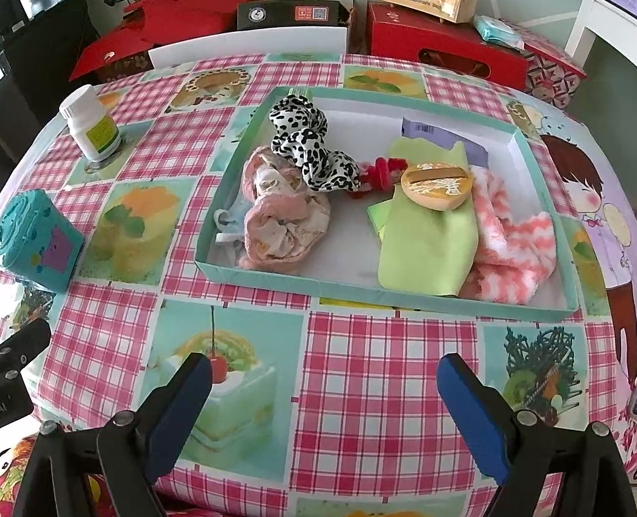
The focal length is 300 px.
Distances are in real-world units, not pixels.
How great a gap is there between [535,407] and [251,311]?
222mm

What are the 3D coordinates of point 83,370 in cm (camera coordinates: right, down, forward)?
(-19.4, 8.9, 17.4)

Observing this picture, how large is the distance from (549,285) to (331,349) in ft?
0.619

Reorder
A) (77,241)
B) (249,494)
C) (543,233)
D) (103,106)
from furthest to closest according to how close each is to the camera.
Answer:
(103,106)
(77,241)
(543,233)
(249,494)

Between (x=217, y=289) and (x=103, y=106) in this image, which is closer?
(x=217, y=289)

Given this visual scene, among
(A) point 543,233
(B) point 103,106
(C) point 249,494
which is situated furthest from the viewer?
(B) point 103,106

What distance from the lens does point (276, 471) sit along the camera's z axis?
0.480 ft

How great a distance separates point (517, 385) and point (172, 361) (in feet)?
0.811

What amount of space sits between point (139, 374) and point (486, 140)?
407mm

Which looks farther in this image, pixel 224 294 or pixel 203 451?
pixel 224 294

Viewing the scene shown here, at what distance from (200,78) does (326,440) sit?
477mm

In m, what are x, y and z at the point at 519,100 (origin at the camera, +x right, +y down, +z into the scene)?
(0.317, -0.259, 0.345)

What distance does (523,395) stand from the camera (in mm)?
160

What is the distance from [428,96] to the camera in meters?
0.330

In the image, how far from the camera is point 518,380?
0.166m

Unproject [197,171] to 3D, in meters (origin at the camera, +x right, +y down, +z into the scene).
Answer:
(-0.119, -0.088, 0.270)

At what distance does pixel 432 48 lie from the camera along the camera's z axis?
1.367ft

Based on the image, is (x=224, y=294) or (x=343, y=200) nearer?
(x=224, y=294)

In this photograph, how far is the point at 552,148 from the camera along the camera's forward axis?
29.1 centimetres

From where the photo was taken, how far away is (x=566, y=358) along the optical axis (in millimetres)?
167

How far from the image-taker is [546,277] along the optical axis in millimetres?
184

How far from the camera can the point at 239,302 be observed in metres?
0.203

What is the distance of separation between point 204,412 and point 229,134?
268mm
